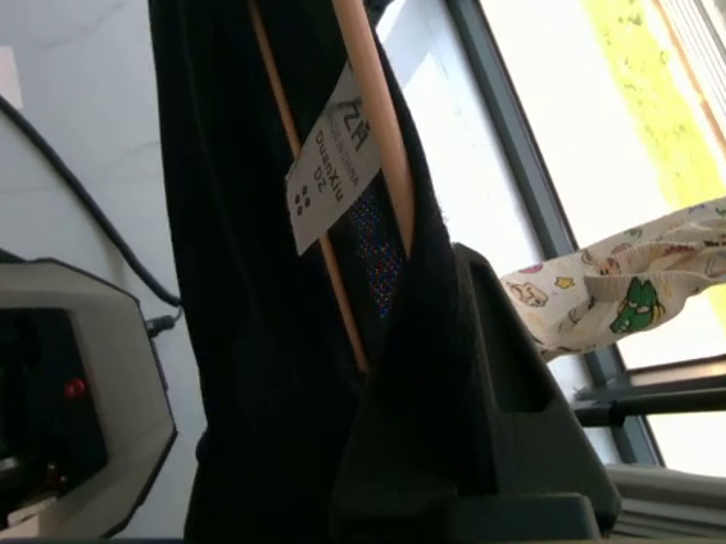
the depth at the spot at (48, 272)?
(A) 3.188 m
(B) 1.708 m
(C) 0.915 m
(D) 5.951 m
-> C
From where this photo was taken, how far away is the spot at (106, 329)?
(A) 3.099 m
(B) 0.848 m
(C) 1.622 m
-> B
From the camera, how far is the spot at (156, 271)?
(A) 4.331 m
(B) 2.277 m
(C) 1.198 m
-> C
Is it the spot at (116, 466) or the spot at (153, 181) that's farther from the camera?
(A) the spot at (153, 181)
(B) the spot at (116, 466)
-> A
How far is the spot at (106, 329) to the spot at (116, 466)?
(A) 0.423 m
(B) 0.115 m
(C) 0.221 m
-> C
Give an estimate of the distance between the spot at (156, 271) and the spot at (66, 341).
(A) 0.360 m
(B) 0.525 m
-> A
Estimate how far from the lens the spot at (100, 503) is.
(A) 0.113 m
(B) 0.800 m
(C) 0.217 m
(D) 0.416 m
-> B
